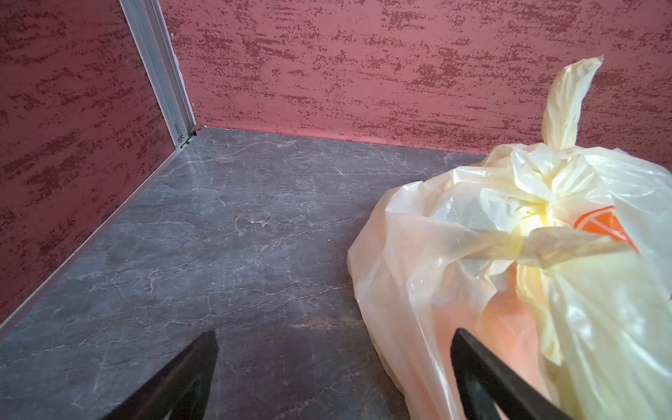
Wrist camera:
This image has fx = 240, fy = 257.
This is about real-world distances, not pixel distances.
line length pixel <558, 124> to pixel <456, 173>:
11.5 centimetres
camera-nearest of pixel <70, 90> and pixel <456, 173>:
pixel <456, 173>
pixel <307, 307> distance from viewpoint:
20.7 centimetres
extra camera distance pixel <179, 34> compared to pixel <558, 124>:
16.3 centimetres
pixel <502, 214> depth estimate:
14.1 centimetres
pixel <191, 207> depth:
28.0 centimetres
